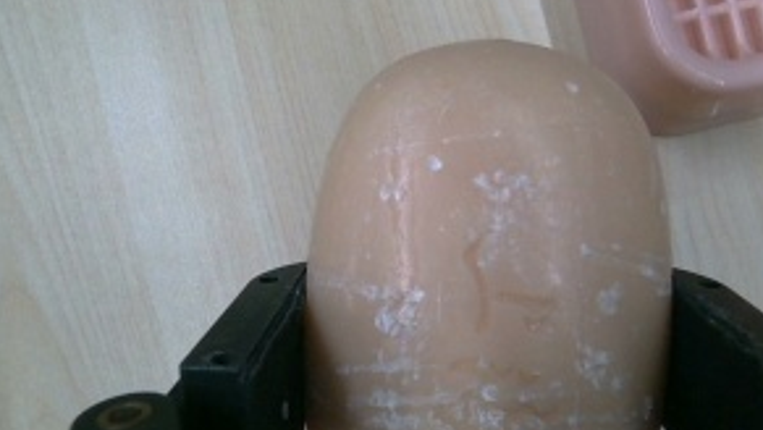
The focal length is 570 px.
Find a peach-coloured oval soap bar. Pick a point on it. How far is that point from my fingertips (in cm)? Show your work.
Where the fingertips would meet: pixel (468, 292), depth: about 11.2 cm
Peach-coloured oval soap bar: pixel (491, 266), depth: about 6.9 cm
Forward = object depth - fingertip depth = 6.9 - 11.2 = -4.3 cm
Right of the fingertips: about -0.1 cm
Down from the fingertips: about -0.6 cm
Distance = sqrt(forward^2 + right^2 + down^2) = sqrt((-4.3)^2 + (-0.1)^2 + (-0.6)^2) = 4.3 cm
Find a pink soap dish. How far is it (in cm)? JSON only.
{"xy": [738, 30], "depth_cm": 14.9}
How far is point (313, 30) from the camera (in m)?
0.167
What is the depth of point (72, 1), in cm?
16.4
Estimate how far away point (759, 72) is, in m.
0.136
